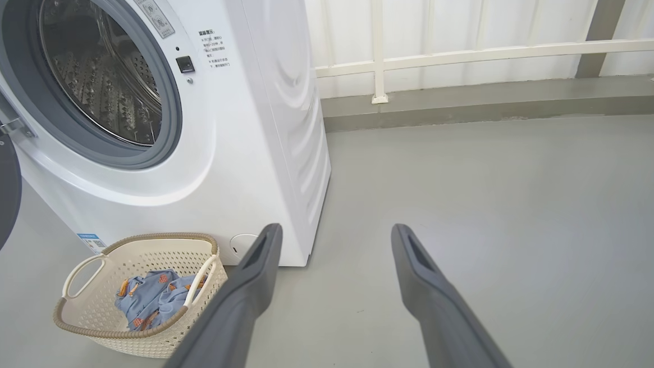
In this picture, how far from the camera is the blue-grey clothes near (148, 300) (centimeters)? 50.8 cm
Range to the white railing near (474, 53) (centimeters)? 102.1 cm
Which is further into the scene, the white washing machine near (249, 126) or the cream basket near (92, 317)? the cream basket
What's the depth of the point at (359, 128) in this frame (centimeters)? 114.0 cm
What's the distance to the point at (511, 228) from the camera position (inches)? 24.2 in
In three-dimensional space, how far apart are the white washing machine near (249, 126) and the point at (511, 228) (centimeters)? 59.5 cm
